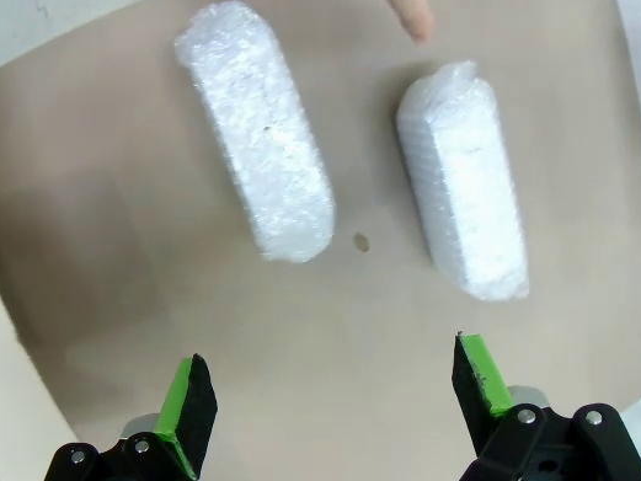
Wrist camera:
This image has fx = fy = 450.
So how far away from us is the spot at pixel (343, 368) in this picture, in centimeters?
About 39.2 centimeters.
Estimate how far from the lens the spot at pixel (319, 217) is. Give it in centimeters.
Close to 27.4 centimeters.
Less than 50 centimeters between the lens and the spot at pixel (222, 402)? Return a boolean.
true
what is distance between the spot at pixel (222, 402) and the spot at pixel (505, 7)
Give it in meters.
The distance is about 0.438 meters.
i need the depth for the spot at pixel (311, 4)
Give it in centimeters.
About 31.2 centimeters.
